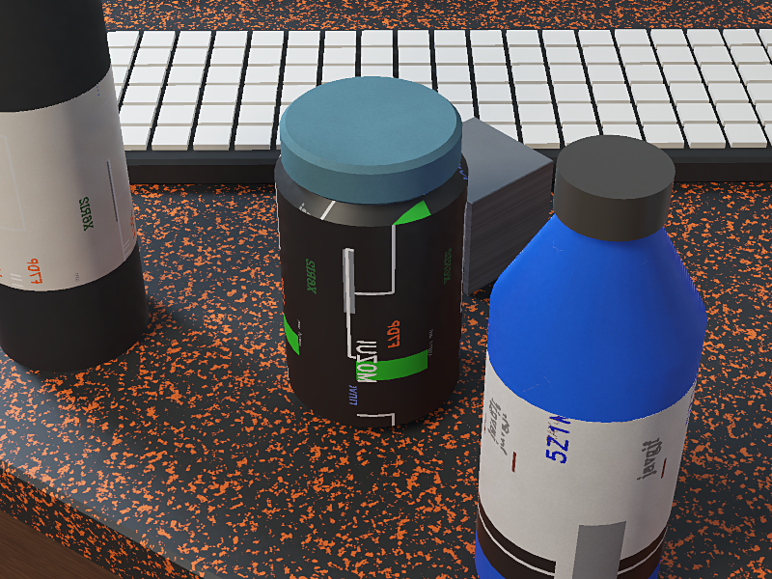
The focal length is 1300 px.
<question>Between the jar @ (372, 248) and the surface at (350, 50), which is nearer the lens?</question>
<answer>The jar @ (372, 248).</answer>
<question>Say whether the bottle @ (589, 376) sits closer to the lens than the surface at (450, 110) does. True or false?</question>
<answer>True.</answer>
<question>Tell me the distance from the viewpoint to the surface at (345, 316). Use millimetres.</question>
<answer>Approximately 437 mm.</answer>
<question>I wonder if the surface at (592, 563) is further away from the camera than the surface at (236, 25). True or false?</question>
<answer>False.</answer>
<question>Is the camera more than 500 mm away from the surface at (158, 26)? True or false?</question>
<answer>True.</answer>
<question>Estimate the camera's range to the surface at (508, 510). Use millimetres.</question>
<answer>Approximately 385 mm.</answer>
